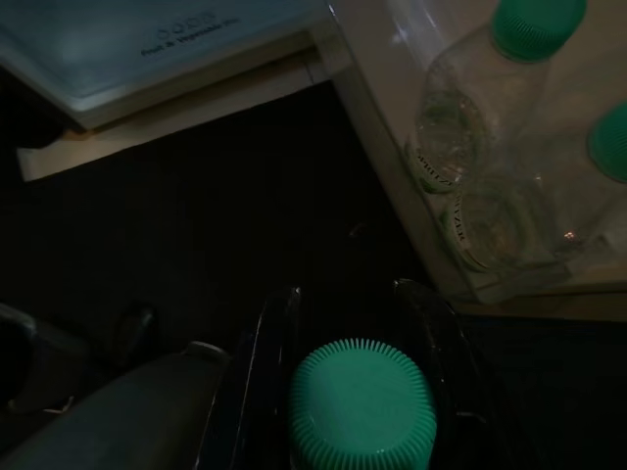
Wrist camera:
camera proximity pixel 409,305 vs the green cap at 362,403 - The green cap at 362,403
pixel 458,409 ↔ pixel 411,302 distance - 3 cm
depth of pixel 458,409 - 7 cm
pixel 9,23-pixel 270,351 closer to camera - Pixel 270,351
sensor-to-pixel 101,136 distance - 72 cm
nearer the camera, pixel 21,162 or pixel 411,302 - Pixel 411,302
Distance (the green cap at 362,403, pixel 409,305) - 3 cm
